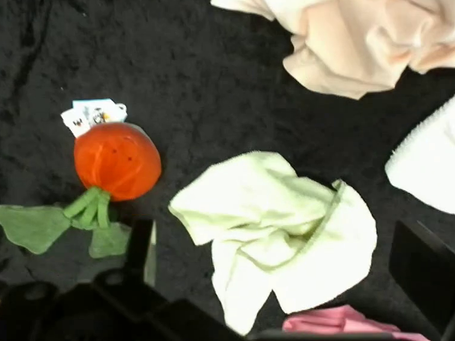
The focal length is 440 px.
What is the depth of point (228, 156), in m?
0.460
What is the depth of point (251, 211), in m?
0.445
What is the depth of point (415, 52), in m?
0.380
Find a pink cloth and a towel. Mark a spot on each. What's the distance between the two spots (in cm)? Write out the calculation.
Pink cloth: pixel (335, 320), depth: about 48.0 cm
Towel: pixel (289, 228), depth: about 44.7 cm
Gap in the image plane: about 11.8 cm
Depth gap = 48.0 - 44.7 = 3.3 cm
Straight-line distance = sqrt(gap in the image plane^2 + depth gap^2) = sqrt(11.8^2 + 3.3^2) = 12.3 cm
